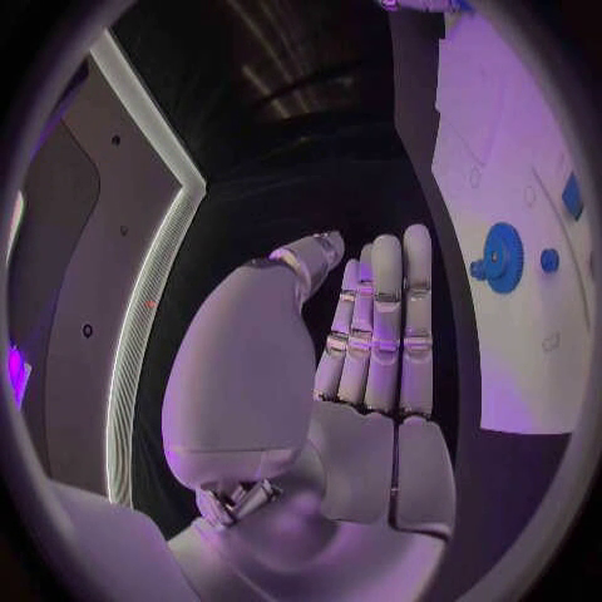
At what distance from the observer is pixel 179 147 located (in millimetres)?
1183

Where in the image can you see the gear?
(502, 257)

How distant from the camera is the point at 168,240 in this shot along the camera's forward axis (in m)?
1.236

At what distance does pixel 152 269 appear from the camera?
113.0 centimetres

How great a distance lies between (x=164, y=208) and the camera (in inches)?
46.89
